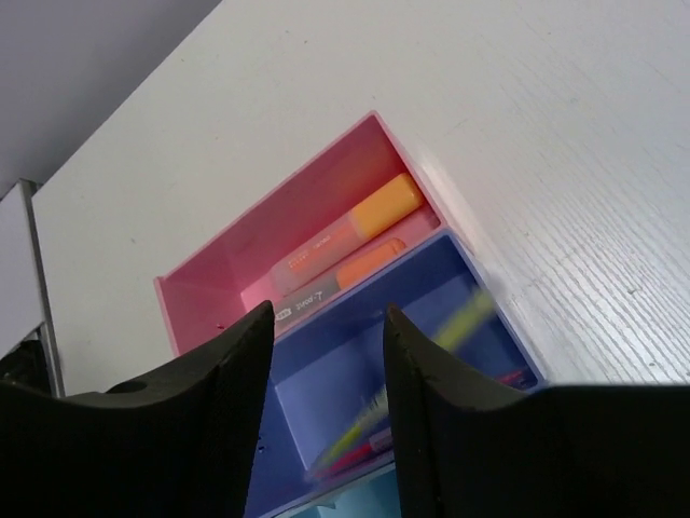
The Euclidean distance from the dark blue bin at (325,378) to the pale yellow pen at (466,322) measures 3.8in.
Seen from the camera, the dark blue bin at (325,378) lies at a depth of 10.8in.
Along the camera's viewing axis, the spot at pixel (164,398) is 2.7in out.
